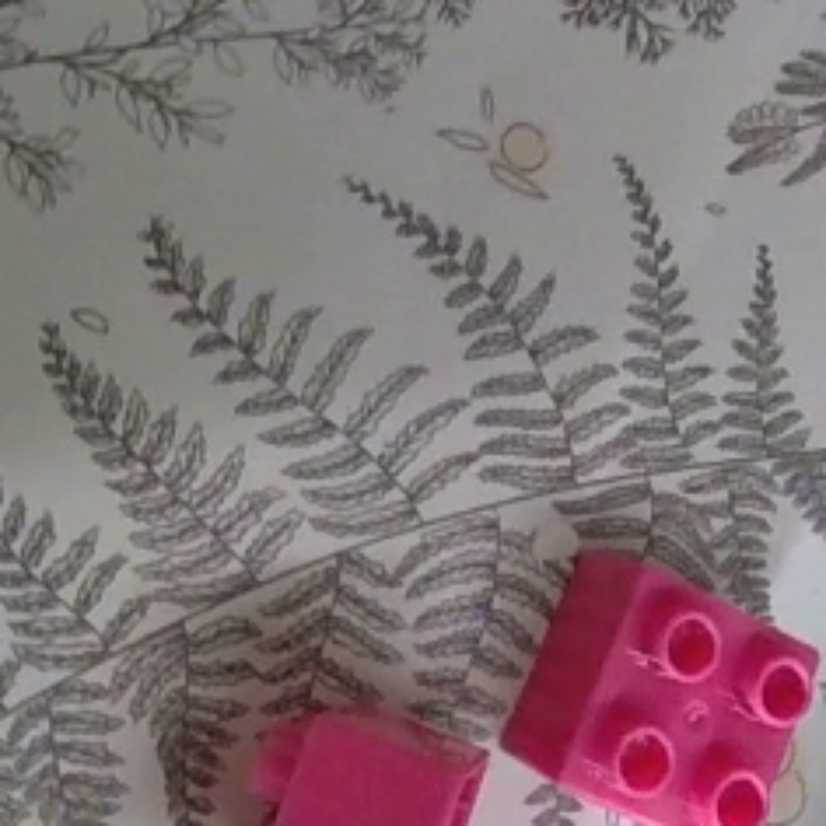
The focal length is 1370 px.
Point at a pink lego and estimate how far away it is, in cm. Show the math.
Pixel: (666, 701)
Opposite edges: (544, 648), (783, 755)
Span in pixels = sqrt((783 - 544)**2 + (755 - 648)**2) = 262 px
True span ~ 3.6 cm
Depth = focal length * true span / span in pixels = 1370 * 3.6 / 262 = 18.8 cm
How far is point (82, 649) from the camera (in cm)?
17.8
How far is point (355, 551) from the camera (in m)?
0.191
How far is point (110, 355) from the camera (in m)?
0.182
